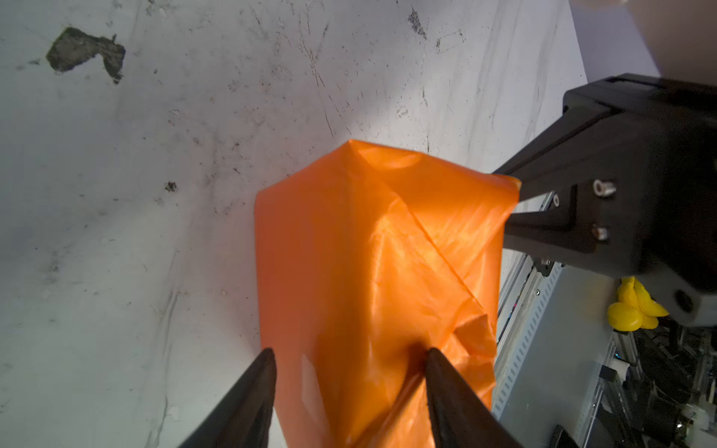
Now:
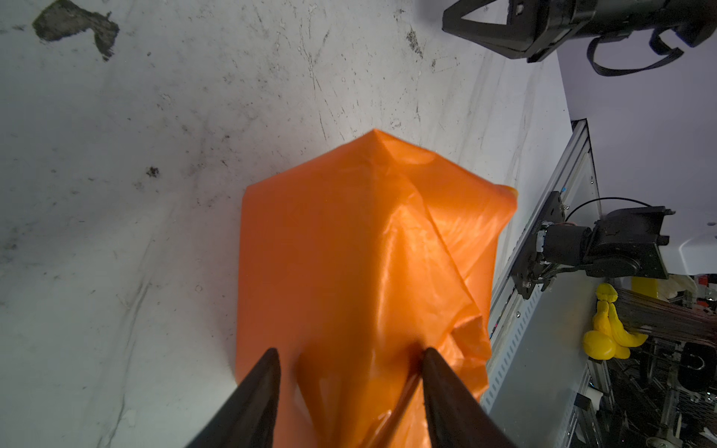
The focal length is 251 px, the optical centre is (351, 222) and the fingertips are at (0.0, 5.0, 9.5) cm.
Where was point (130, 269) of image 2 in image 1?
[160, 280]
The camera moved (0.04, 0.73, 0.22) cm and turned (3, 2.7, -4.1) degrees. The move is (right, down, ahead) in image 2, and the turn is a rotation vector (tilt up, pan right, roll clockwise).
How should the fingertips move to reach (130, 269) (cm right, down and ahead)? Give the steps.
Match in image 1: (160, 280)
Lens distortion: small, but non-square pixels can throw off triangulation
Estimated depth ~ 14.6 cm
Right of the camera = (x - centre x) * depth / focal length = (130 - 351) * 14.6 / 251 = -12.9 cm
Down from the camera = (y - centre y) * depth / focal length = (269 - 222) * 14.6 / 251 = 2.7 cm
Offset = (right, down, depth) - fingertips = (-12.9, 2.7, 14.6) - (0.0, 5.0, 9.5) = (-12.9, -2.3, 5.1) cm
Between the fingers? no
